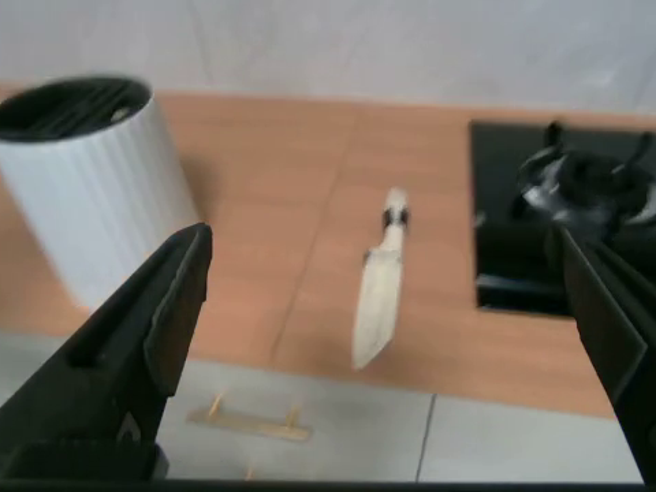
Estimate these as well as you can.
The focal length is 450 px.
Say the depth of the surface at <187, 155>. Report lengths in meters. roughly 0.731 meters
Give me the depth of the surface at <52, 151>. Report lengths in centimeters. roughly 35.9 centimeters
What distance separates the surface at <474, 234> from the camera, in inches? roughly 22.1 inches
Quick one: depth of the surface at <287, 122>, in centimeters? roughly 80.1 centimeters
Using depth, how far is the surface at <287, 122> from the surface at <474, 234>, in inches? roughly 16.0 inches
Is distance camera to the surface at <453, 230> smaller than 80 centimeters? yes
